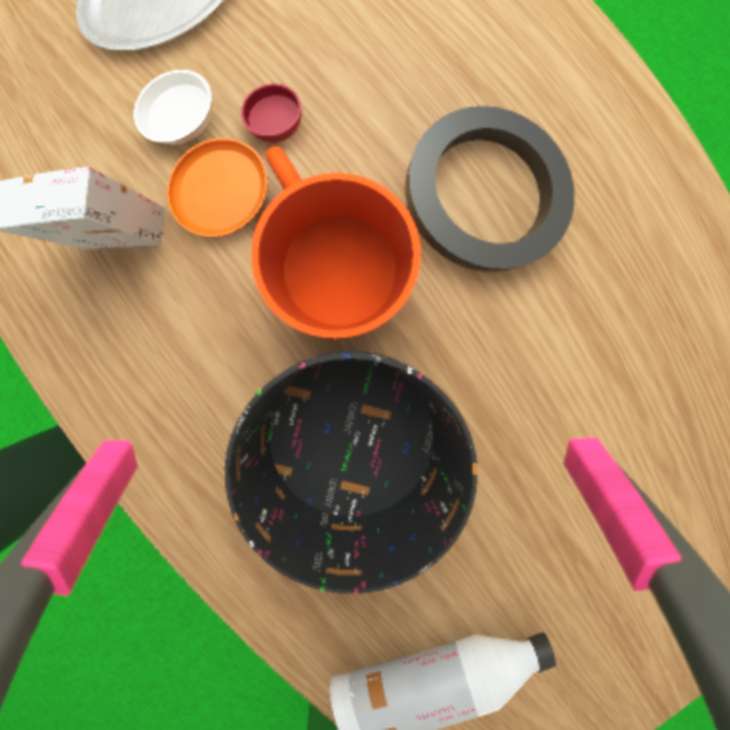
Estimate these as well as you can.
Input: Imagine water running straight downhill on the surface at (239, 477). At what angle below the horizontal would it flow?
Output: 88 degrees.
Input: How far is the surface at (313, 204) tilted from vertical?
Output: 1 degree.
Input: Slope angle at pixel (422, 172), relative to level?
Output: 1 degree.
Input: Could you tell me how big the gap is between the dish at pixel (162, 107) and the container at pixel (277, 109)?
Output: 0.022m.
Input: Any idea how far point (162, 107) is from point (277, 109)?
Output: 0.082m.
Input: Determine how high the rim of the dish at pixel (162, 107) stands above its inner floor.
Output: 0.015m.
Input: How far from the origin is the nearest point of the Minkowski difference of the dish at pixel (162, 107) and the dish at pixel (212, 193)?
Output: 0.008m.
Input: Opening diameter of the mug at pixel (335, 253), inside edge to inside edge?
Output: 0.074m.
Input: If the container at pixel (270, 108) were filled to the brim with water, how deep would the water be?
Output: 0.014m.
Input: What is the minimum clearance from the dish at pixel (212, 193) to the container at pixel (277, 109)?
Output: 0.008m.
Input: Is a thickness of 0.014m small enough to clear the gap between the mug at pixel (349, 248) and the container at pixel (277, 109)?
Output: Yes.
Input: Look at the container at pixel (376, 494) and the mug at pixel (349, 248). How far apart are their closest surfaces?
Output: 0.007m.
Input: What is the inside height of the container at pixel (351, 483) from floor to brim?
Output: 0.086m.
